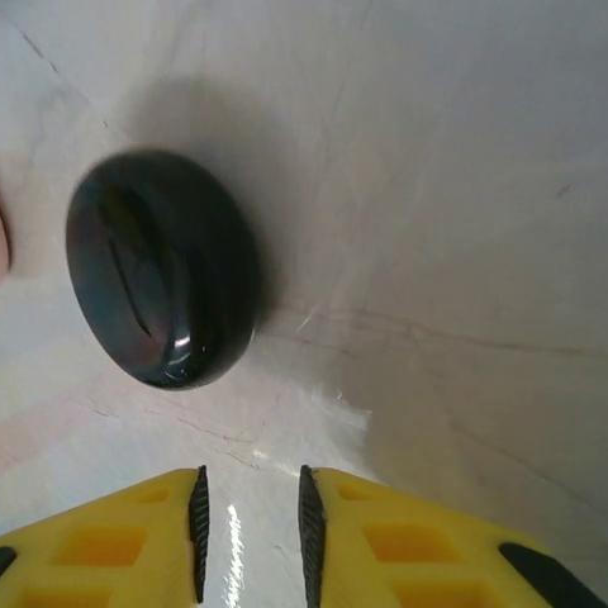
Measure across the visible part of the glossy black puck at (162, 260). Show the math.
Real size ≈ 4.5 cm
Edge pixels: (126, 152), (204, 384)
Apparent size = sqrt((204 - 126)^2 + (384 - 152)^2) = 245 px
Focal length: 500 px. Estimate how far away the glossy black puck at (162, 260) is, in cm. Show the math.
Depth = focal length * real size / apparent size = 500 * 4.5 / 245 = 9.2 cm
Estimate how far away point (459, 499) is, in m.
0.083
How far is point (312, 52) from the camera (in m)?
0.075
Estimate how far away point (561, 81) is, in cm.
5.5
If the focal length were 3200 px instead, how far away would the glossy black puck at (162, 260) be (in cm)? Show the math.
Depth = focal length * real size / apparent size = 3200 * 4.5 / 245 = 58.8 cm
